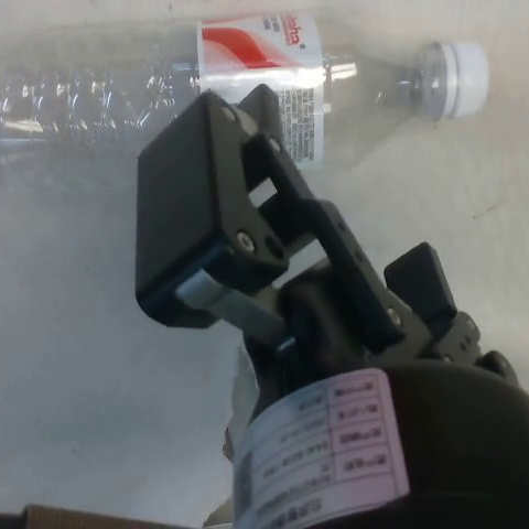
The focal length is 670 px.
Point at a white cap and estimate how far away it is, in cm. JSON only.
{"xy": [454, 66], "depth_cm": 28.1}
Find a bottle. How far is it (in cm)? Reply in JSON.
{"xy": [76, 98], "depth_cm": 26.5}
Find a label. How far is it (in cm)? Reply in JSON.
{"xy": [246, 52], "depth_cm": 26.2}
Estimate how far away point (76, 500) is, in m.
0.518
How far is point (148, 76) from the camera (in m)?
0.263
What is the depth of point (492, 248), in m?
0.394
